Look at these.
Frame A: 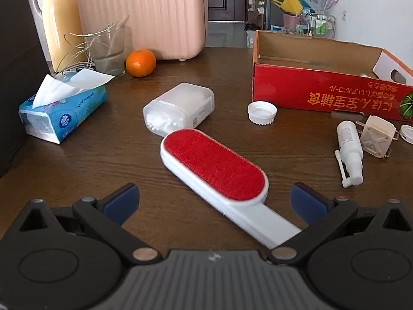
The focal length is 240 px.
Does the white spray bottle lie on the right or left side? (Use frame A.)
Right
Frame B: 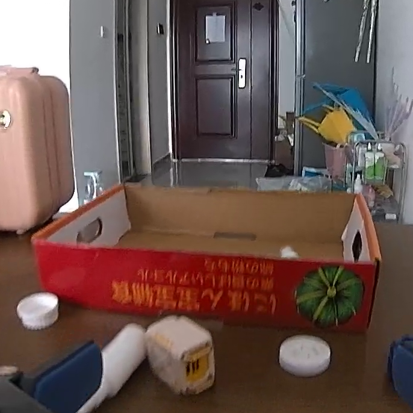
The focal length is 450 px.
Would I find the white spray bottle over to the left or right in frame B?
Left
